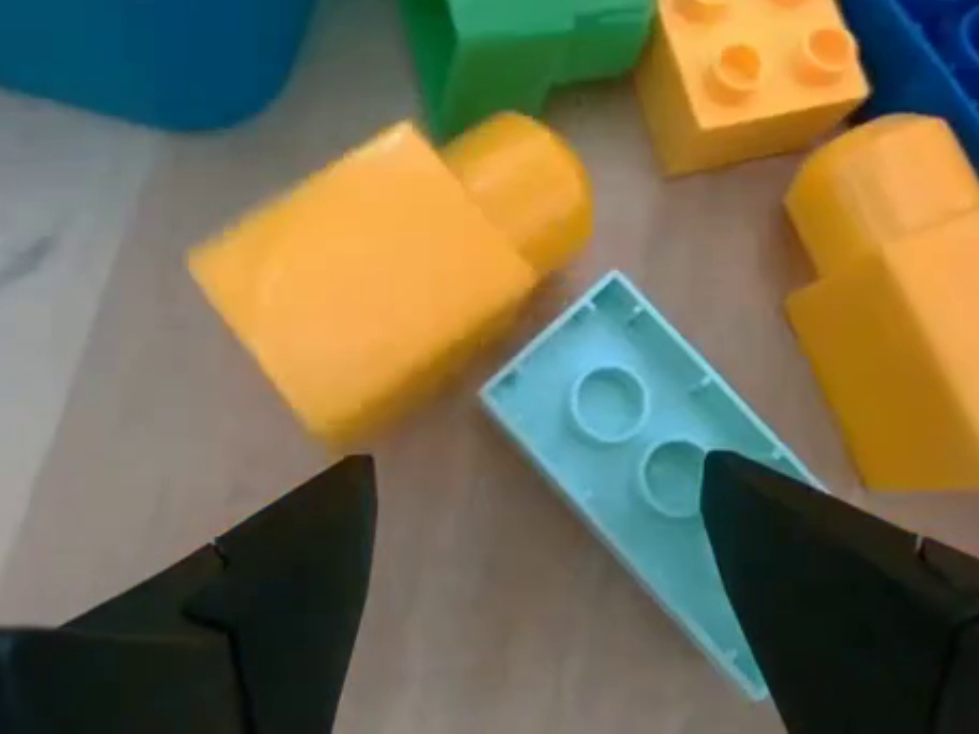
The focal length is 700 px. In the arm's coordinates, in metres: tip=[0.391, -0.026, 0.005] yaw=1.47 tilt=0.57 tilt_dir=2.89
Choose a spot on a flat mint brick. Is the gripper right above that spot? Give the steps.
Flat mint brick: at (638, 466)
Spot straight below the gripper: (522, 480)
Error right in the picture ~ 0.017 m
Error up in the picture ~ 0.002 m
Picture right, in the arm's axes = (cos(yaw), sin(yaw)) = (cos(1.47), sin(1.47)) = (0.101, 0.995)
Picture up, in the arm's axes = (-sin(yaw), cos(yaw)) = (-0.995, 0.101)
Move = error right * picture right + error up * picture up = 0.017 * (0.101, 0.995) + 0.002 * (-0.995, 0.101) = (0.000, 0.017) m
Target = tip + move = (0.391, -0.026) + (0.000, 0.017) = (0.391, -0.009) m
Distance to move = sqrt(0.000**2 + 0.017**2) = 0.017 m
Lined up (within 0.02 m)? 0.017 < 0.02, so yes
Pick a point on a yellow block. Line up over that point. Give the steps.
Yellow block: at (389, 273)
Spot straight below the gripper: (522, 480)
Error right in the picture ~ -0.023 m
Error up in the picture ~ 0.028 m
Picture right, in the arm's axes = (cos(yaw), sin(yaw)) = (cos(1.47), sin(1.47)) = (0.101, 0.995)
Picture up, in the arm's axes = (-sin(yaw), cos(yaw)) = (-0.995, 0.101)
Move = error right * picture right + error up * picture up = -0.023 * (0.101, 0.995) + 0.028 * (-0.995, 0.101) = (-0.030, -0.020) m
Target = tip + move = (0.391, -0.026) + (-0.030, -0.020) = (0.361, -0.046) m
Distance to move = sqrt((-0.030)**2 + (-0.020)**2) = 0.036 m
Lined up already (within 0.02 m)? 0.036 >= 0.02, so no
